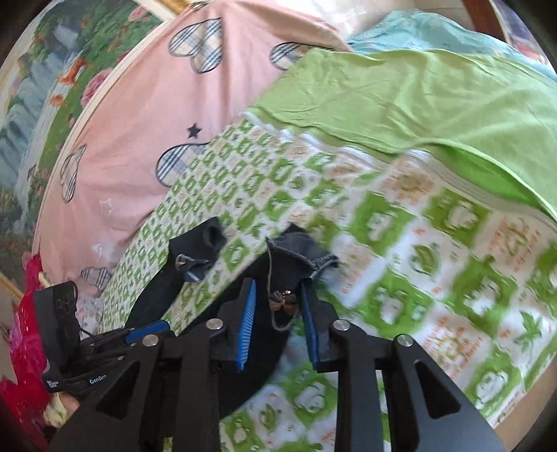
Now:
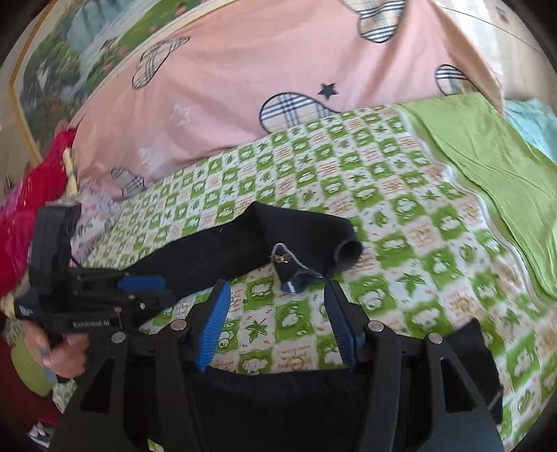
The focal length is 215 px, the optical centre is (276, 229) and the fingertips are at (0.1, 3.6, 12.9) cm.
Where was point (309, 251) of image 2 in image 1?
[196, 249]
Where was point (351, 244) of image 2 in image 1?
[212, 229]
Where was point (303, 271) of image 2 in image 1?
[194, 263]
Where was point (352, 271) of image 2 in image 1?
[225, 246]
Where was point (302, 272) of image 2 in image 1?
[193, 264]
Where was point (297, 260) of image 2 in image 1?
[190, 258]
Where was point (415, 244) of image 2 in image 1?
[259, 203]
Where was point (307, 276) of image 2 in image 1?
[200, 265]
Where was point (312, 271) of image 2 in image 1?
[200, 260]
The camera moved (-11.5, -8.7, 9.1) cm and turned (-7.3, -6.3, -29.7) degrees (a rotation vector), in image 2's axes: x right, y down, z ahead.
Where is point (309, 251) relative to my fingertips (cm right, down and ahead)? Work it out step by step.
In image 1: (196, 249)
Lens distortion: too large to triangulate
Estimated depth ≈ 23.0 cm
Right of the camera = (x − centre x) × depth ÷ focal length = (309 − 276) × 23.0 ÷ 215 = 3.5 cm
Down from the camera = (y − centre y) × depth ÷ focal length = (251 − 229) × 23.0 ÷ 215 = 2.4 cm
Offset = (right, down, depth) − fingertips = (3.5, 2.4, 23.0) − (0.1, 3.6, 12.9) = (3.4, -1.2, 10.1) cm
Between the fingers? no
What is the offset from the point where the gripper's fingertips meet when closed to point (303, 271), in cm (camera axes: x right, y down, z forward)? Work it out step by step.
In image 1: (194, 263)
Lens distortion: too large to triangulate
Estimated depth ≈ 21.1 cm
Right of the camera ≈ 2.8 cm
Down from the camera ≈ 4.3 cm
Offset = (right, down, depth) − fingertips = (2.8, 4.3, 21.1) − (0.1, 3.6, 12.9) = (2.7, 0.7, 8.2) cm
Between the fingers? no
